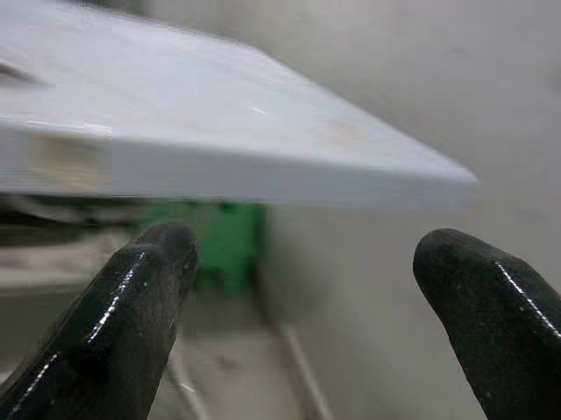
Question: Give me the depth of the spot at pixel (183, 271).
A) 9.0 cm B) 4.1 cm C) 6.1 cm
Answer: A

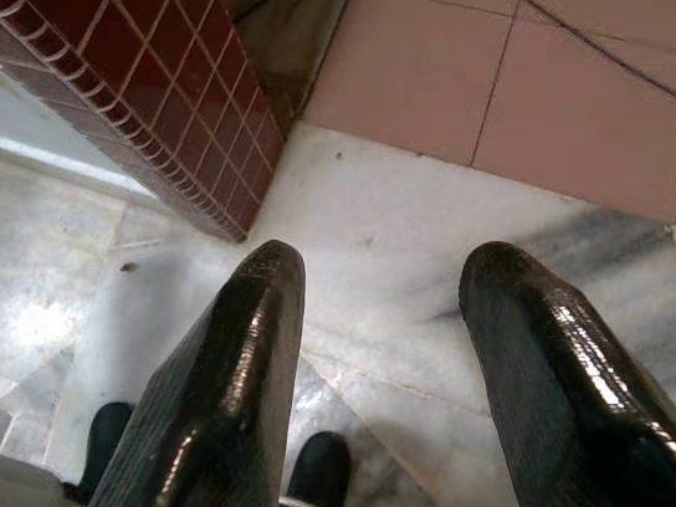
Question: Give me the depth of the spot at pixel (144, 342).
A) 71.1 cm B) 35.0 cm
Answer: A

